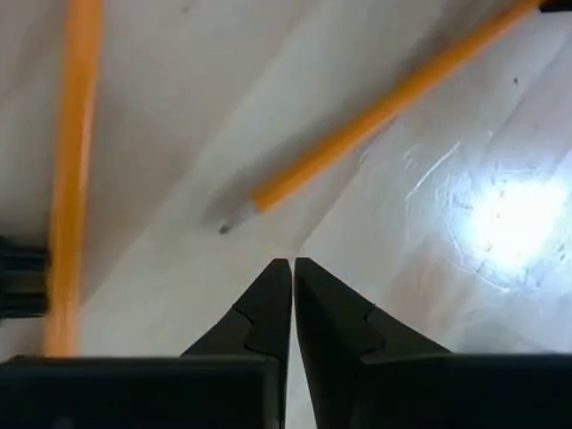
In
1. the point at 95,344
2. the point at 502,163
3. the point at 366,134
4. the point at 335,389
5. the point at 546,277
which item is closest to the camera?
the point at 335,389

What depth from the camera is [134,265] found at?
0.10 metres

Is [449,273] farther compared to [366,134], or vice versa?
[449,273]

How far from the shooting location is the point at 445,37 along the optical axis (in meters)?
0.14

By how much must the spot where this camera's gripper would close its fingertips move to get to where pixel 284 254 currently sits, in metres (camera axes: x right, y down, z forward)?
(-0.005, -0.005, 0.017)

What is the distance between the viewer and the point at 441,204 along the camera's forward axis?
6.13 inches

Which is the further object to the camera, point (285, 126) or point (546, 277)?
point (546, 277)

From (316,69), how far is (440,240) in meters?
0.09

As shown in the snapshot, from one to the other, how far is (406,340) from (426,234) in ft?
0.33

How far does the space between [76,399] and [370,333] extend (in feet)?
0.15

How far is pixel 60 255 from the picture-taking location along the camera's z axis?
95 millimetres

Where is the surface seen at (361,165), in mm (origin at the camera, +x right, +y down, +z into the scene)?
(26, -17, 134)

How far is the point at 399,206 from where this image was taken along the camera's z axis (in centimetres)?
14.6

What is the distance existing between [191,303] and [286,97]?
0.224ft

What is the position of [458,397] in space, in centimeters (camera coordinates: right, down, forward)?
(1.6, 1.7, 3.7)

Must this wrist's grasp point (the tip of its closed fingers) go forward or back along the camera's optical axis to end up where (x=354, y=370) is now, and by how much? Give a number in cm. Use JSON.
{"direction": "back", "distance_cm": 5.0}

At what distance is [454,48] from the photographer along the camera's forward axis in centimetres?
14.1

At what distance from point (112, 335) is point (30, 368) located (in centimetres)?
8.0

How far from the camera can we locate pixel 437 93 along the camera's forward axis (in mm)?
142

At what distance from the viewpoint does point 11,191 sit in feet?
0.29

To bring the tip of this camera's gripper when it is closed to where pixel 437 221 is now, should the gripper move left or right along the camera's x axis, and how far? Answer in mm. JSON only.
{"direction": "right", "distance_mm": 56}

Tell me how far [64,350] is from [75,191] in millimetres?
43

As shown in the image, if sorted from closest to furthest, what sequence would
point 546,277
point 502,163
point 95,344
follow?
point 95,344
point 502,163
point 546,277

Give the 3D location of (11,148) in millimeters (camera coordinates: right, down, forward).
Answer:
(-64, -16, 86)

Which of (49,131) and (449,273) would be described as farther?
(449,273)

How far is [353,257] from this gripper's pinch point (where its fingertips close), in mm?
37

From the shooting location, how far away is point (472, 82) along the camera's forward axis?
0.488 ft
